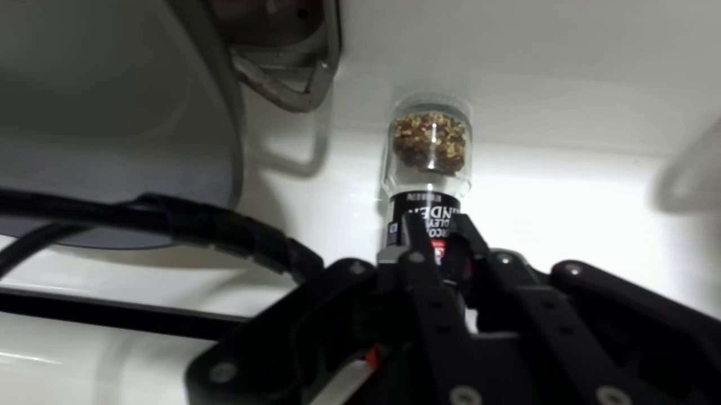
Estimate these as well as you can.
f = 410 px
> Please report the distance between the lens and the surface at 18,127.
0.168 meters
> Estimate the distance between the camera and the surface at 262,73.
0.158 meters
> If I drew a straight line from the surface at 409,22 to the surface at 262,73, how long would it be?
0.069 meters
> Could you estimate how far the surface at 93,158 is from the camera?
0.172 meters
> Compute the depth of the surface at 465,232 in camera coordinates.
0.157 meters
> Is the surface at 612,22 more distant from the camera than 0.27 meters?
no
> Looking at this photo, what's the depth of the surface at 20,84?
0.151 meters
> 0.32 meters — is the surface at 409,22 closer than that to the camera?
yes
